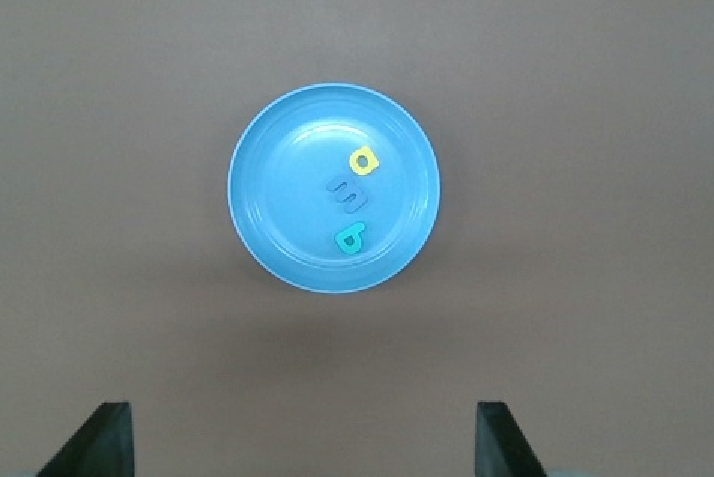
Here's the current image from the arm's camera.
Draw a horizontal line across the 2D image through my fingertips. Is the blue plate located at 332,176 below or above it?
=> In the 2D image, the blue plate located at 332,176 is above the fingertips.
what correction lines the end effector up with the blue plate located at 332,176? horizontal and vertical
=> Approximately 0.000m right and 0.044m up.
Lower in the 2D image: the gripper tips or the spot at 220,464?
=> The spot at 220,464 is lower in the 2D image.
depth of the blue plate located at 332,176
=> Roughly 0.558m.
